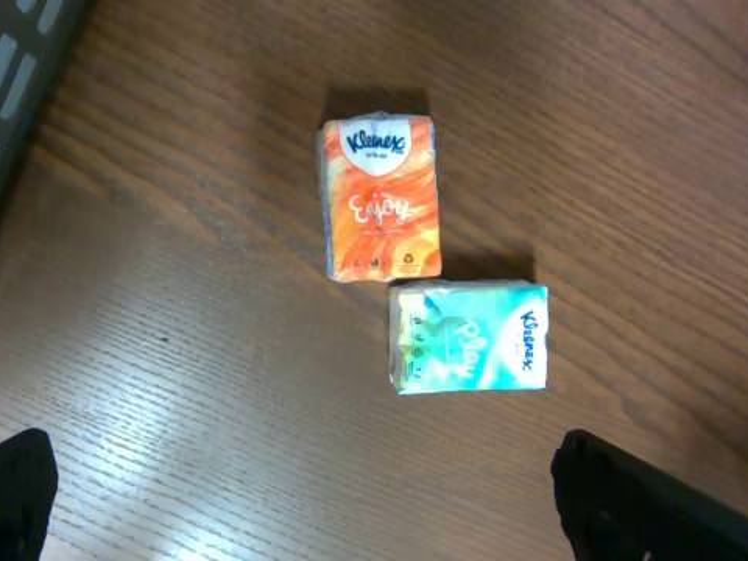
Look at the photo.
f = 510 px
The gap from the gripper tips to the pale green packet is around 16.3 cm.
Aiming the tool tip at the orange Kleenex pack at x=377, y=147 without moving forward requires 3.6 cm right and 2.6 cm up.
In the pointing direction, the distance still to close between the jaws and the orange Kleenex pack is 16.2 cm.
